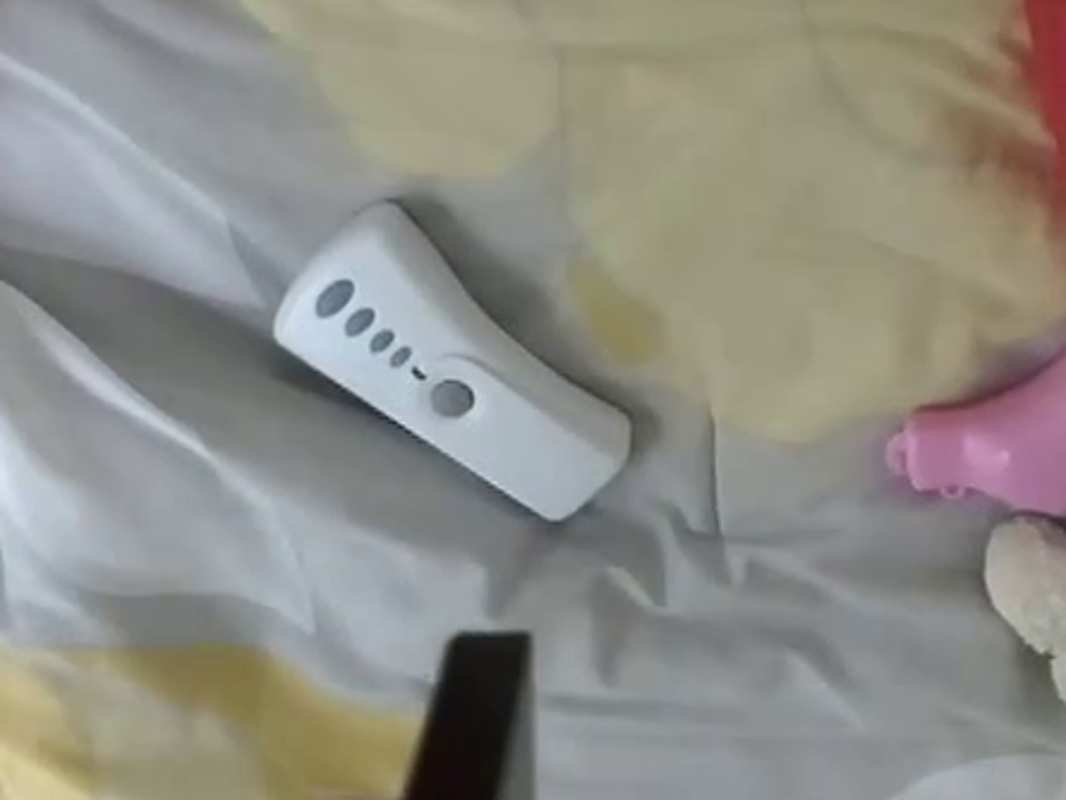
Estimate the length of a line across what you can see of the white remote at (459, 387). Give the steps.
Physical span: about 12.9 cm
Endpoints: (316, 255), (583, 502)
Span in pixels = sqrt((583 - 316)^2 + (502 - 255)^2) = 364 px
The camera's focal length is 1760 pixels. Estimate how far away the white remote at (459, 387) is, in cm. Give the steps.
Depth = focal length * physical span / span in pixels = 1760 * 12.9 / 364 = 62.4 cm
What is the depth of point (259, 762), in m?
0.682
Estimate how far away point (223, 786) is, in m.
0.676
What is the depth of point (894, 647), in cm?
67.8
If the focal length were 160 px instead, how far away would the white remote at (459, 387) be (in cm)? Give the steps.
Depth = focal length * physical span / span in pixels = 160 * 12.9 / 364 = 5.7 cm
